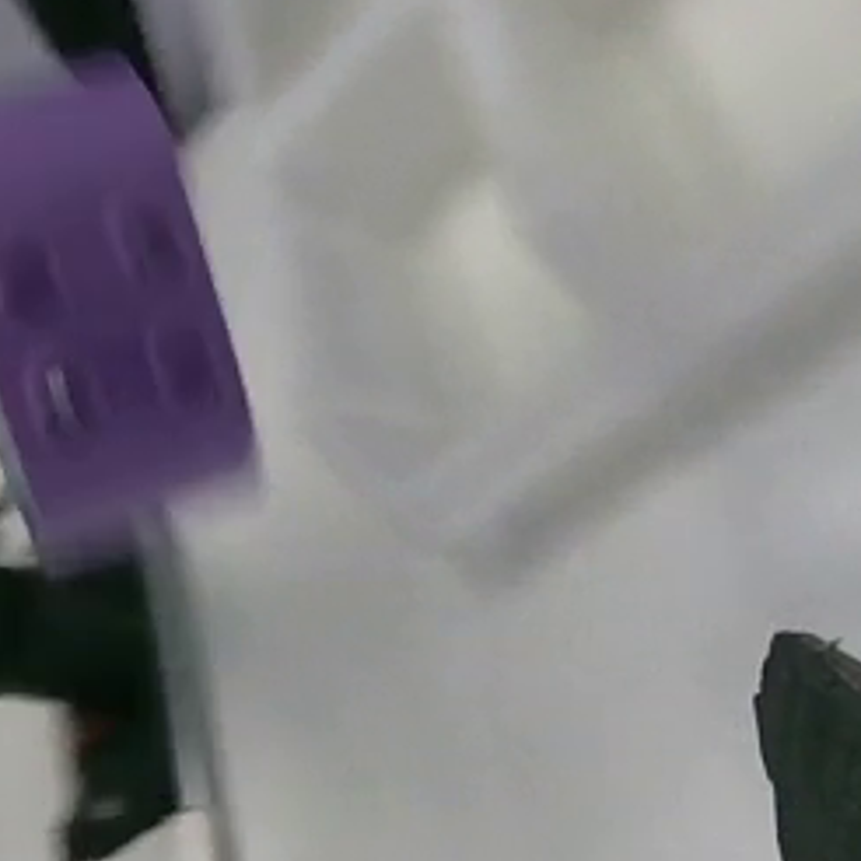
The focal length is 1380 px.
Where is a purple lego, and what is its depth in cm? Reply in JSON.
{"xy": [57, 197], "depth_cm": 17.3}
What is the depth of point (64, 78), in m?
0.184
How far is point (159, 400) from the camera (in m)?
0.182
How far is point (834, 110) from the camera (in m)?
0.442
